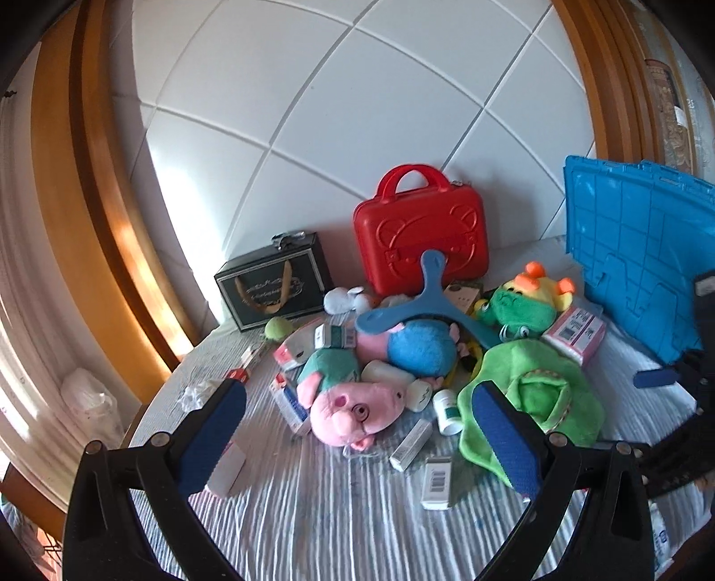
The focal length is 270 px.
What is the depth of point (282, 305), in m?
0.662
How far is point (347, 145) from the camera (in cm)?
61.6
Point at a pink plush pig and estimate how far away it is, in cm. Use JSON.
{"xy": [351, 412], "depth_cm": 32.1}
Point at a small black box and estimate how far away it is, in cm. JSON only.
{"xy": [251, 283], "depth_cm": 65.2}
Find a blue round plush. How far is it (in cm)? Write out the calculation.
Position in the image: (423, 350)
Endpoints: (387, 348), (456, 348)
Size in pixels = 456 - 387 = 69 px
True size ≈ 10.7 cm
Depth = focal length * true size / size in pixels = 270 * 10.7 / 69 = 41.9 cm
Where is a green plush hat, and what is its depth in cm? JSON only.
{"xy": [510, 309], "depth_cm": 39.3}
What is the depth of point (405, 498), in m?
0.265
